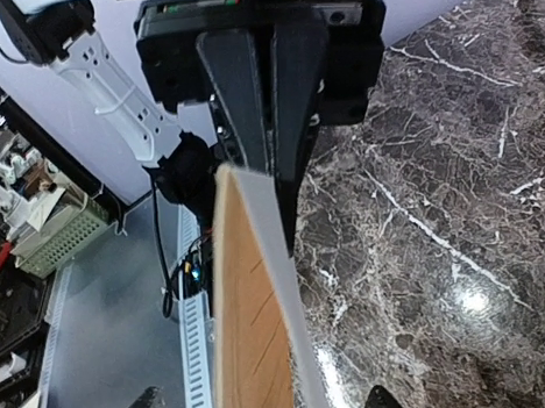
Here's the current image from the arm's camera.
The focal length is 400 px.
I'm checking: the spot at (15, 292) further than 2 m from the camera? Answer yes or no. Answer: Yes
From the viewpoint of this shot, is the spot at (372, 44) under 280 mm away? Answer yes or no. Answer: Yes
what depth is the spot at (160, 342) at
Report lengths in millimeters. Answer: 509 mm
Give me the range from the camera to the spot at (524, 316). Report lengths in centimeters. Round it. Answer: 28 cm
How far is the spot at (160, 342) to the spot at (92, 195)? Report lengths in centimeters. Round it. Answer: 42 cm
